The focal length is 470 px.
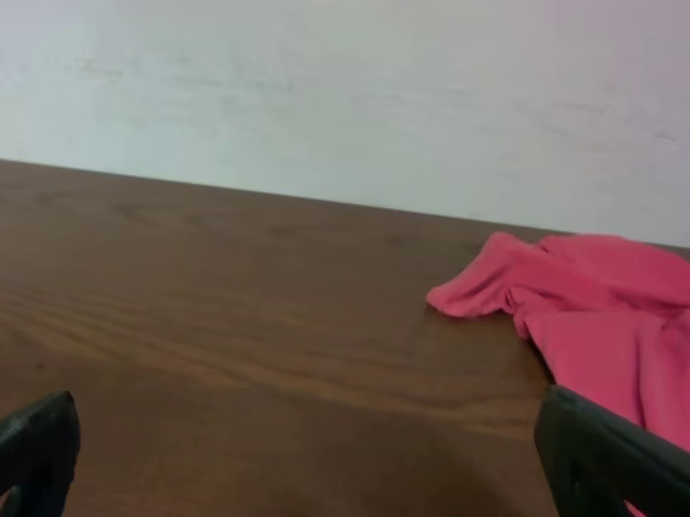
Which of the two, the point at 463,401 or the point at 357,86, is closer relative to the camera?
the point at 463,401

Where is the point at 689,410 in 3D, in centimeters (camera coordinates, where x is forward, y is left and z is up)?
(29.3, -20.3, -9.0)

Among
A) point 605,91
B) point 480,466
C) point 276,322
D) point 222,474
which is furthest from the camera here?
point 605,91

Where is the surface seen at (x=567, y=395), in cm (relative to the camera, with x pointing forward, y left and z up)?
(9.1, -4.2, -2.6)

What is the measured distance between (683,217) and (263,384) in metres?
0.517

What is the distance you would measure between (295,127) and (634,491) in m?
0.543

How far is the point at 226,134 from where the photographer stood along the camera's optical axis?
584 mm

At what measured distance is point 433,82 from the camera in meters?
0.526

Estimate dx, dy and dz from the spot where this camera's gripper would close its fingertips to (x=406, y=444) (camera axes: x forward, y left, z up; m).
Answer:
(0.205, -0.047, -0.084)

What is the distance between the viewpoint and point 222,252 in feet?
1.569

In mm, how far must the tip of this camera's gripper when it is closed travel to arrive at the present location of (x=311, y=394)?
241

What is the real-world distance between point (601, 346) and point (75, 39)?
25.77 inches

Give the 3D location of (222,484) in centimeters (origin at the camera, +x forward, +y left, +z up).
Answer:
(26.0, 7.0, -12.9)

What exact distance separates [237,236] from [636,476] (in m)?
0.472

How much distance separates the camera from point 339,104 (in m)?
0.549

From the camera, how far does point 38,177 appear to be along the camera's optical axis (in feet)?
1.971

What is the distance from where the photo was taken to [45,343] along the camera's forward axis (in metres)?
0.336

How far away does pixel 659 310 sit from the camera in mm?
407

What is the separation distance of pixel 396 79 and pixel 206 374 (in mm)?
381

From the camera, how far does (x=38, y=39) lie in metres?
0.559

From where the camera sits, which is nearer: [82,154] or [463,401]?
[463,401]

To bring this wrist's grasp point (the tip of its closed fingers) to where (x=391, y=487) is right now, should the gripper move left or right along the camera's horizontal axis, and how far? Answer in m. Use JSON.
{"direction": "right", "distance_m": 0.035}

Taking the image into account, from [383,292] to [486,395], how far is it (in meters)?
0.137

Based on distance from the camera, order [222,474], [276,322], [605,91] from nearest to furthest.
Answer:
[222,474] → [276,322] → [605,91]

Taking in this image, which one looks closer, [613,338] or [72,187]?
[613,338]

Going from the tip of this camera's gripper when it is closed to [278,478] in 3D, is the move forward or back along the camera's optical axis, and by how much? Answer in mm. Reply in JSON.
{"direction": "forward", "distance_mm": 174}

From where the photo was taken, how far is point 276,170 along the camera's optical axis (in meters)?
0.598
